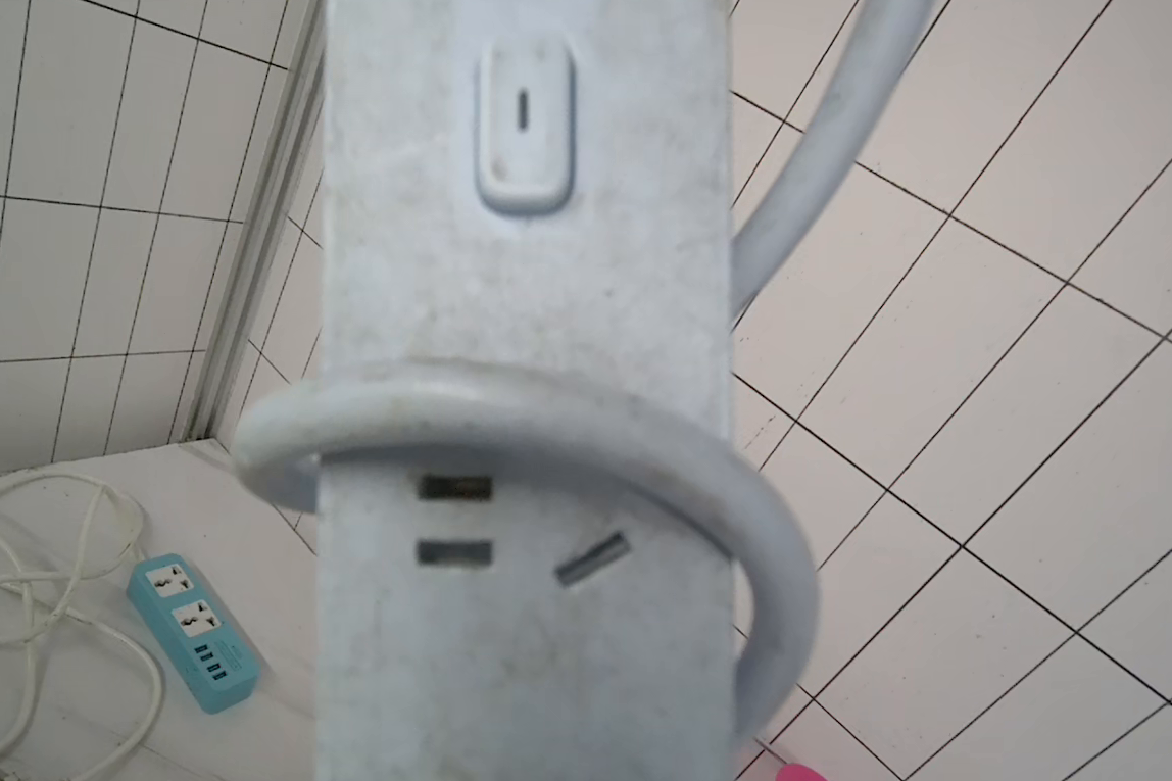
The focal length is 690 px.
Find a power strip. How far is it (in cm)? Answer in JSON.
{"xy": [181, 611], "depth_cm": 64.4}
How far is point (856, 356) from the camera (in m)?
0.488
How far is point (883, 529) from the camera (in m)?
0.492
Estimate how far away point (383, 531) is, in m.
0.079
